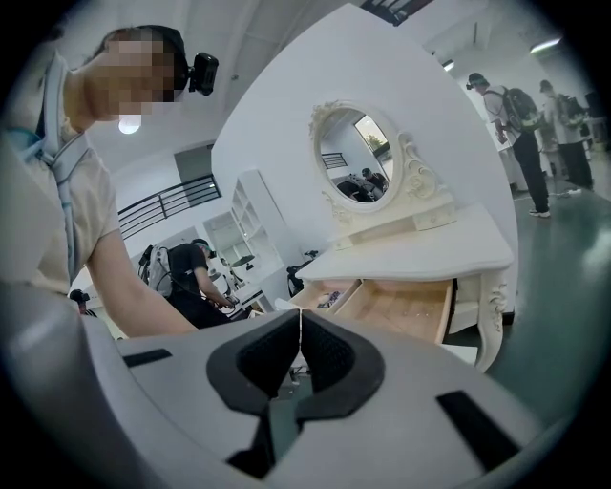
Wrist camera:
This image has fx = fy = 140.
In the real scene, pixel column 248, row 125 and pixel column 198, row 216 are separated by 2.77 metres, point to point.
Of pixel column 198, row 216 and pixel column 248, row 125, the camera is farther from pixel column 198, row 216.
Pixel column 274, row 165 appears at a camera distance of 1.31 metres.
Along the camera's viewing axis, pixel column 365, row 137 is 0.62 metres out.
